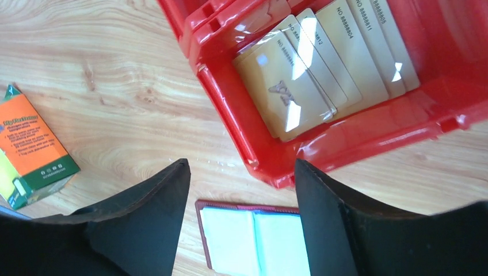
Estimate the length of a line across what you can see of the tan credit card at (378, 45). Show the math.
True size ≈ 1.3 cm
Edges: (369, 49), (386, 42)
Size in the image = √((386 − 369)² + (49 − 42)²) = 18 px
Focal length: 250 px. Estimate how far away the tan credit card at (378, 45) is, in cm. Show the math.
Depth = focal length × true size / size in the image = 250 × 1.3 / 18 = 18.1 cm
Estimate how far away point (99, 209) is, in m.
0.076
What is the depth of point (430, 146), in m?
0.201
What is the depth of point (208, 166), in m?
0.285
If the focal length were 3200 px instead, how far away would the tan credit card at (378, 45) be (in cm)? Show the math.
Depth = focal length × true size / size in the image = 3200 × 1.3 / 18 = 231.1 cm
